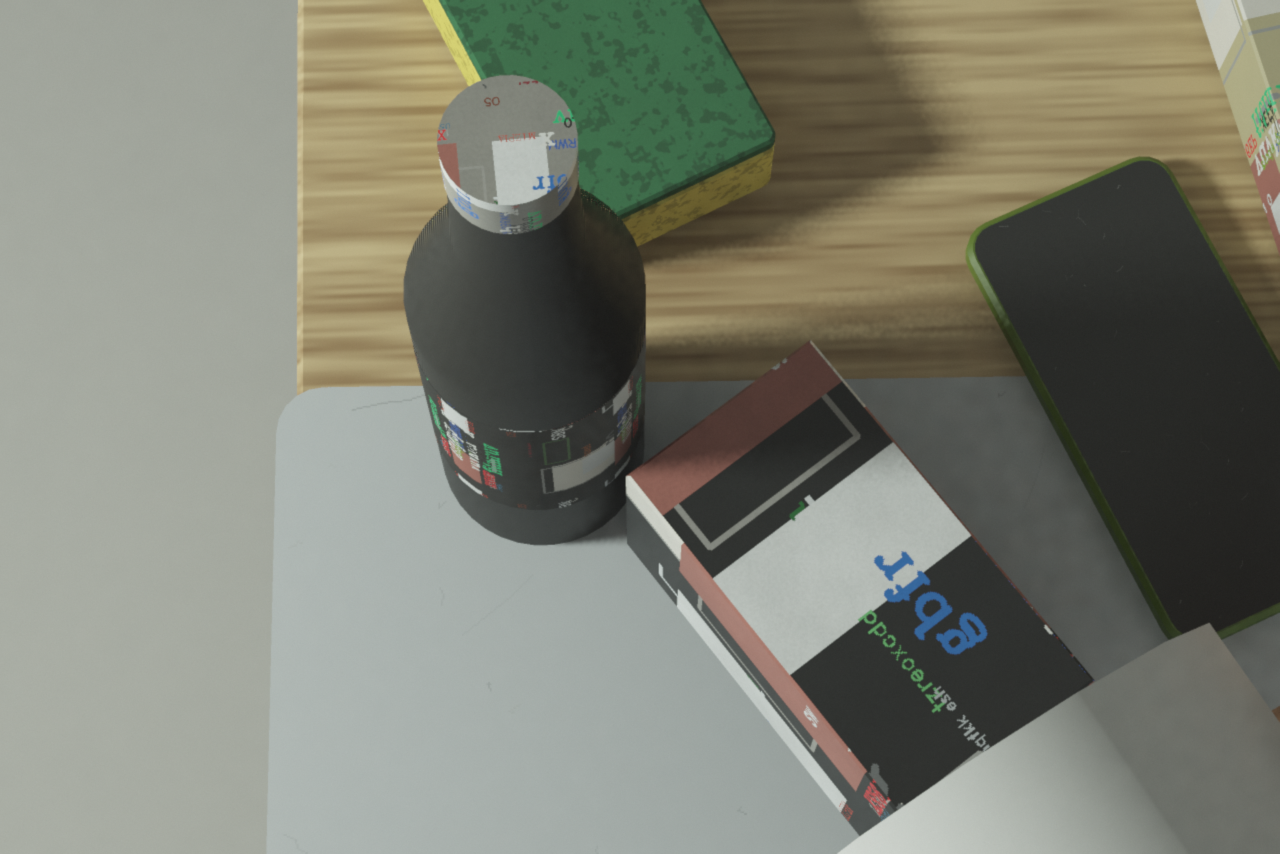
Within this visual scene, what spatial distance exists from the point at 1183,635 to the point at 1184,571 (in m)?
0.383

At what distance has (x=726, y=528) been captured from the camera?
707 millimetres

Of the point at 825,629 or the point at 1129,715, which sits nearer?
the point at 1129,715

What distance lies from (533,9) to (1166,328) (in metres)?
0.211

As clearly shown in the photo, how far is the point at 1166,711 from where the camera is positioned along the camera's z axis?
383 millimetres

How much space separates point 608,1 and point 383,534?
172 mm

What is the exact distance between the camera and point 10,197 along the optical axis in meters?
1.748

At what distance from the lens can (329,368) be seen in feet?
2.616

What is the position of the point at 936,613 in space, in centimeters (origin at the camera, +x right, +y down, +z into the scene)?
(7.8, 4.9, 70.0)

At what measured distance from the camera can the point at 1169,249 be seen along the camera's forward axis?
2.624 ft

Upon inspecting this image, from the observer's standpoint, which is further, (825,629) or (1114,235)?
(1114,235)

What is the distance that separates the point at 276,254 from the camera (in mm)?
1737

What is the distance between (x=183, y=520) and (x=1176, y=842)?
1361 mm

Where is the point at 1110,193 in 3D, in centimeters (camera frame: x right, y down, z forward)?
(14.2, -7.0, 80.5)

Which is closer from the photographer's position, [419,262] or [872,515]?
[419,262]

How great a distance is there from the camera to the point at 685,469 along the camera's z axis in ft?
2.334

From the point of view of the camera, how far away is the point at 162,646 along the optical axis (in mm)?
1661

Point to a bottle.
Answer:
(527,321)
